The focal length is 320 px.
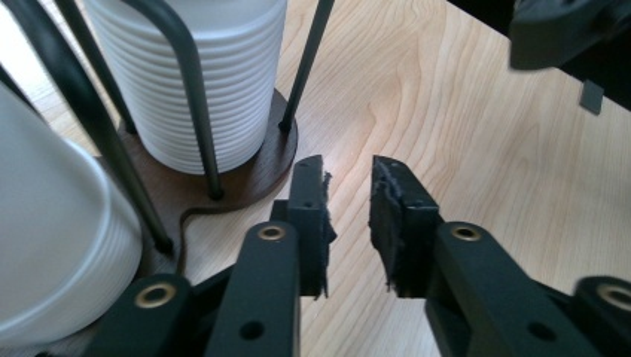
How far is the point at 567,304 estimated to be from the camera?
63mm

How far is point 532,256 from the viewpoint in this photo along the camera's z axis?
0.23 m

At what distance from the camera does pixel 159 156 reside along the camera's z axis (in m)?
0.18

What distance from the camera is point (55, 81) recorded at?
0.07m

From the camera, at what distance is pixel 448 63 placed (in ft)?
1.00

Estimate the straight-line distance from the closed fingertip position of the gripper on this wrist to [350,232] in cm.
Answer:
9.4

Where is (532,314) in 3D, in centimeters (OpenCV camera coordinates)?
(3.5, 2.2, 5.1)

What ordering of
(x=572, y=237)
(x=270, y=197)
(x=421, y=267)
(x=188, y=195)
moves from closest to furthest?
(x=421, y=267) < (x=188, y=195) < (x=270, y=197) < (x=572, y=237)

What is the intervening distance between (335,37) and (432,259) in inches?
9.89

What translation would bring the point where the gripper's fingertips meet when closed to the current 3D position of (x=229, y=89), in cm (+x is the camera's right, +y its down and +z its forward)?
(-4.5, -4.4, 2.1)

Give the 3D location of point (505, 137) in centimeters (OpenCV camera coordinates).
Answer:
(16.2, -3.5, 27.5)

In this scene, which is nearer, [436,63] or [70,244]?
[70,244]

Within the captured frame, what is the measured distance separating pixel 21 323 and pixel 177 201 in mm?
84

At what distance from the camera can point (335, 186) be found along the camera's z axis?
21.6cm

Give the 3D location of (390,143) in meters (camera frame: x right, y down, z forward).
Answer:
(0.057, -0.027, 0.244)

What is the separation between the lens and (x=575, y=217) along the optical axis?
251 mm

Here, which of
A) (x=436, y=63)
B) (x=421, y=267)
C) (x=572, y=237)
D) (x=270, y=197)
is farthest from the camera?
(x=436, y=63)

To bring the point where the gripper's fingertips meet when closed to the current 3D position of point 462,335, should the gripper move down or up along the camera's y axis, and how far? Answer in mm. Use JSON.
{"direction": "down", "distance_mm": 25}

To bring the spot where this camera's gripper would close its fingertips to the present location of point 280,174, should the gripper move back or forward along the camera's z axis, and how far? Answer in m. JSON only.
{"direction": "forward", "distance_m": 0.087}

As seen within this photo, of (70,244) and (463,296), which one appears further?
(70,244)

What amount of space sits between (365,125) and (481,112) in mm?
116

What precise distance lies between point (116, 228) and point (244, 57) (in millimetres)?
83

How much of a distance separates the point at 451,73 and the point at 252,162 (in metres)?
0.21

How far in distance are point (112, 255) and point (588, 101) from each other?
0.42 meters

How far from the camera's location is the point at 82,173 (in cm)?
10.9

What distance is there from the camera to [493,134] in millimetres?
273

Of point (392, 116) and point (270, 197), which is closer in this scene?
point (270, 197)
